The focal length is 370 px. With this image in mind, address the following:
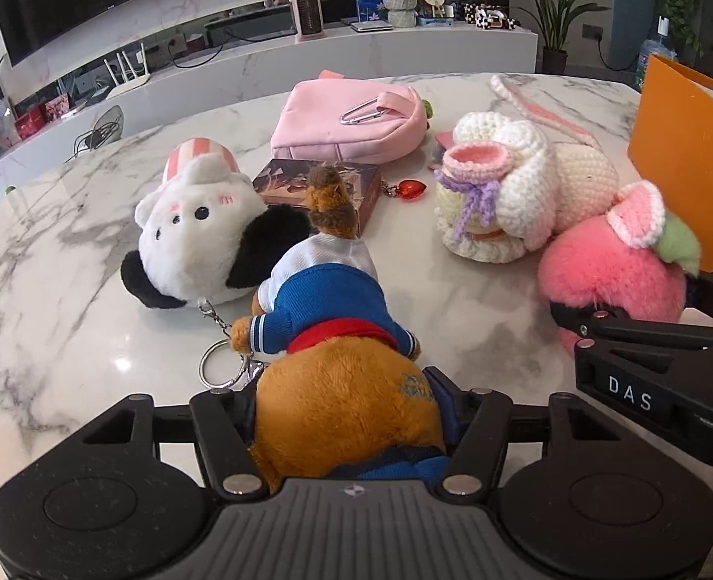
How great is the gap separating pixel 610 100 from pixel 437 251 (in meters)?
0.465

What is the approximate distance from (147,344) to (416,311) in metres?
0.160

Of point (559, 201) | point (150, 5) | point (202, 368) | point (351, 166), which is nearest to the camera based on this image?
point (559, 201)

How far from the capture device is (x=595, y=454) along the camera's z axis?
2.40 inches

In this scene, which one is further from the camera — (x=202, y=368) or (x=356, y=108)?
(x=356, y=108)

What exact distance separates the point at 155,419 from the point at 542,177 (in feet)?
0.581

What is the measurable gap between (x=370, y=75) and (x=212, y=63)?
634 millimetres

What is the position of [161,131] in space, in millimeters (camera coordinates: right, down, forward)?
(-271, -220, 436)

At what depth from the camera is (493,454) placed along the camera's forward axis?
0.070 metres

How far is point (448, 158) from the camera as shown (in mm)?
166

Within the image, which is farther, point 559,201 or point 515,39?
point 515,39

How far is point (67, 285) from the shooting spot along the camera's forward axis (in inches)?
9.63

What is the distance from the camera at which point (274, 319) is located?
0.128 metres

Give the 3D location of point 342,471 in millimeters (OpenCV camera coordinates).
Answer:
(-4, 47, 90)

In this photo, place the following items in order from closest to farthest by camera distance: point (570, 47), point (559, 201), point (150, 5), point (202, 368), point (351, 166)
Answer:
point (559, 201), point (202, 368), point (351, 166), point (150, 5), point (570, 47)

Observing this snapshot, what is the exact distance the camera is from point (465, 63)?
134.5cm

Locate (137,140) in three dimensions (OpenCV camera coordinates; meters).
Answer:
(-0.310, -0.211, 0.433)

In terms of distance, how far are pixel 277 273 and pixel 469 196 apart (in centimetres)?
9.5

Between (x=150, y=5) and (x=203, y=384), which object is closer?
(x=203, y=384)

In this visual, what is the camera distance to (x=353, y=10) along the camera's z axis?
1.356m

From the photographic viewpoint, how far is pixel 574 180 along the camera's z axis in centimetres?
16.4

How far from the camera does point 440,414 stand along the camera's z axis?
0.107m

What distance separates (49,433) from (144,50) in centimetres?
172.3
